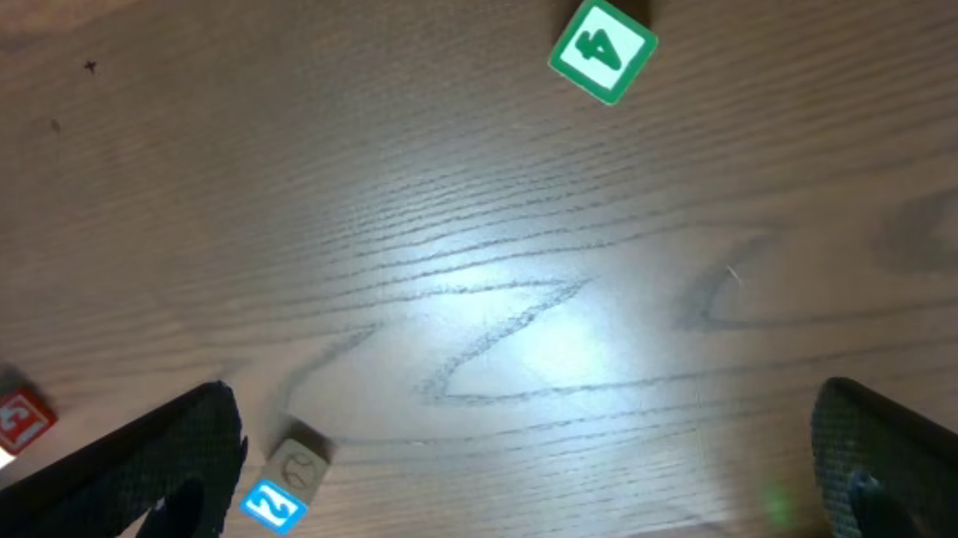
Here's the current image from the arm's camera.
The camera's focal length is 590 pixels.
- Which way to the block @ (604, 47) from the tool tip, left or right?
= right
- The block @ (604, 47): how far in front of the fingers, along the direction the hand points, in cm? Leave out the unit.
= 14.2
